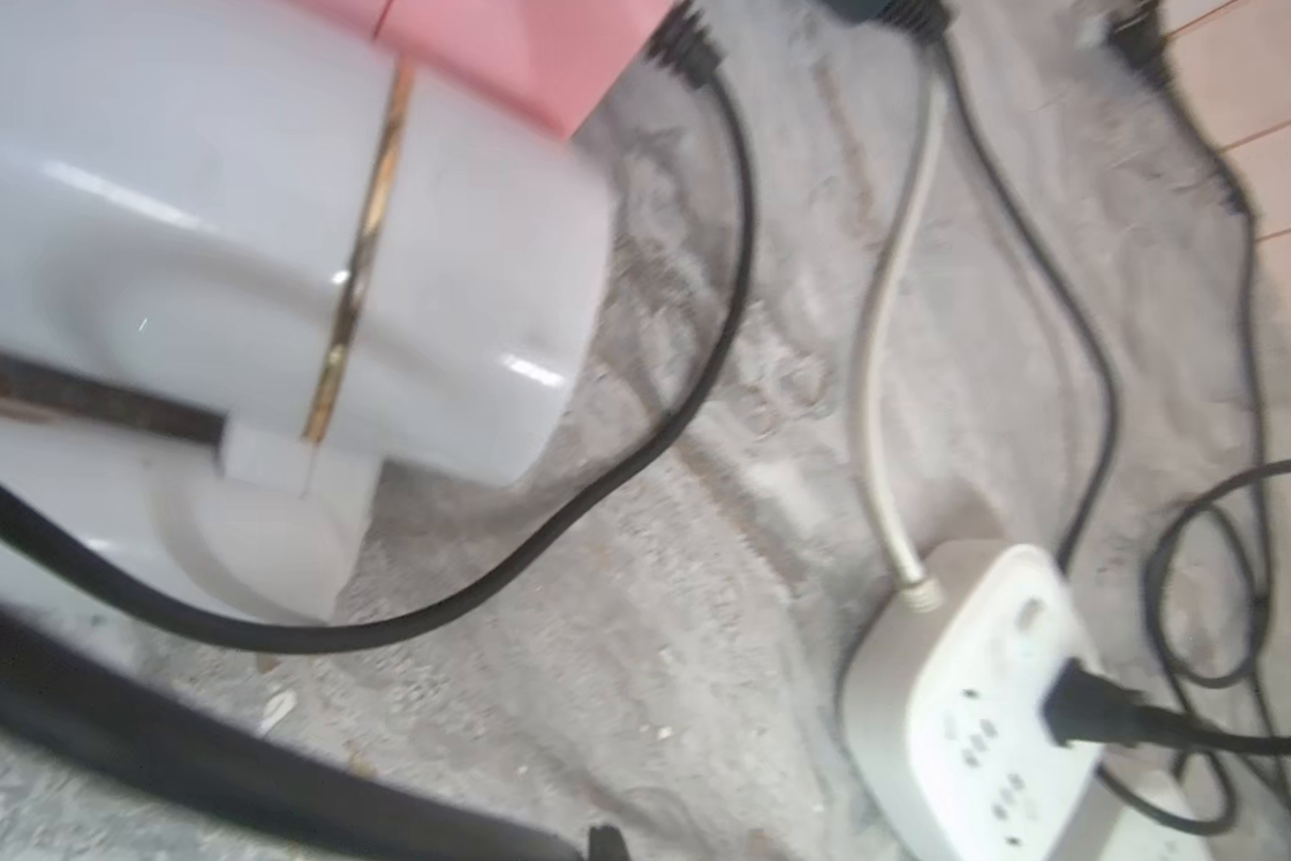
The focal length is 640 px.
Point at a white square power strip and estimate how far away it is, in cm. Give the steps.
Position in the image: (977, 785)
Endpoints: (904, 842), (1057, 568)
Size in the image = √((1057 - 904)² + (842 - 568)²) = 314 px
Real size ≈ 10.5 cm
Depth = focal length × real size / size in the image = 640 × 10.5 / 314 = 21.4 cm
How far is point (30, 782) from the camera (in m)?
0.125
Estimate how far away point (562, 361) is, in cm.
10.9
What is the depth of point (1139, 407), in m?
0.309
